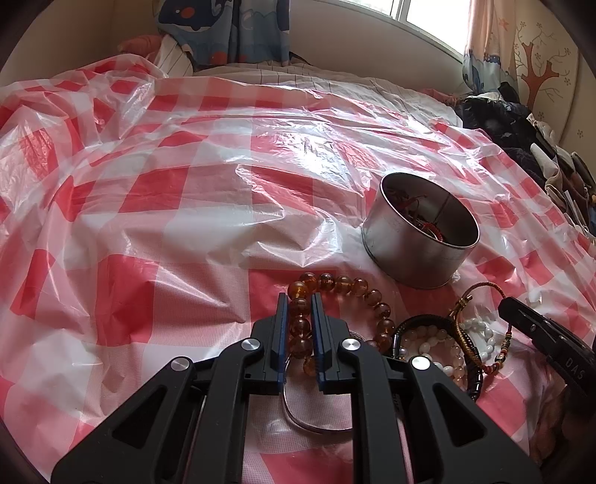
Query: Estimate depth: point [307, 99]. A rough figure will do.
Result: 44 centimeters
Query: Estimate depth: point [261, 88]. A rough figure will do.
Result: 41 centimeters
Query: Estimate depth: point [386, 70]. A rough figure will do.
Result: 85 centimeters
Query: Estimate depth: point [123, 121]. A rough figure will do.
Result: 28 centimeters
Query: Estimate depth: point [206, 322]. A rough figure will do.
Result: 11 centimeters
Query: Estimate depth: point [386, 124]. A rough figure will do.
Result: 46 centimeters
